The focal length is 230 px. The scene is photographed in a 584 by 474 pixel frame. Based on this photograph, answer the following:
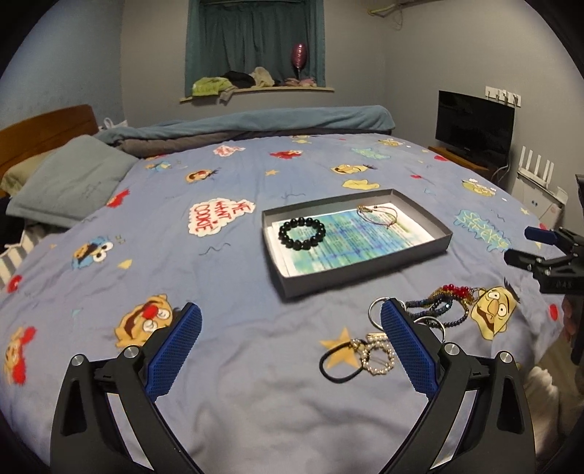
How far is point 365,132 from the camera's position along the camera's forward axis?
1.210 meters

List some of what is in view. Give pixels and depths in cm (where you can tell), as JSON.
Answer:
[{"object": "black bead bracelet", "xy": [301, 233]}, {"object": "pearl ring", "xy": [379, 358]}, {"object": "folded blanket", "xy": [255, 124], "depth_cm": 111.0}, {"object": "grey tray", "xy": [364, 271], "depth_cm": 28.9}, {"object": "pink cord bracelet", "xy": [380, 214]}, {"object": "blue cartoon-print sheet", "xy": [182, 277], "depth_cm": 31.6}]

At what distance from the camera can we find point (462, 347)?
0.627 feet

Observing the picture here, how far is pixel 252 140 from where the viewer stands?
3.643 ft

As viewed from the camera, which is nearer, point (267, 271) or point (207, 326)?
point (207, 326)

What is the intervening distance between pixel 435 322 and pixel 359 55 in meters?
2.780

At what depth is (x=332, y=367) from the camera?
204mm

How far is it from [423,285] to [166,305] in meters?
0.362

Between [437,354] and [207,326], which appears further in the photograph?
[207,326]

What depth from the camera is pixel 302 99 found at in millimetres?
2078

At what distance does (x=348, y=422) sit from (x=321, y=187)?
0.502 meters

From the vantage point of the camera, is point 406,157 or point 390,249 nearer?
point 390,249

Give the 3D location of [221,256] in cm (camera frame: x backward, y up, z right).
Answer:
(-35.7, -2.6, -11.7)

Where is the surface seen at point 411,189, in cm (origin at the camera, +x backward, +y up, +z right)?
(-54.1, 14.0, 32.7)

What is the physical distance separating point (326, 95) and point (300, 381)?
2.605m

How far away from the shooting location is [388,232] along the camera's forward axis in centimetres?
38.5

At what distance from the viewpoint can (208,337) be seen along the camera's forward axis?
22.9 centimetres

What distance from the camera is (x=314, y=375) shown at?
0.646 ft
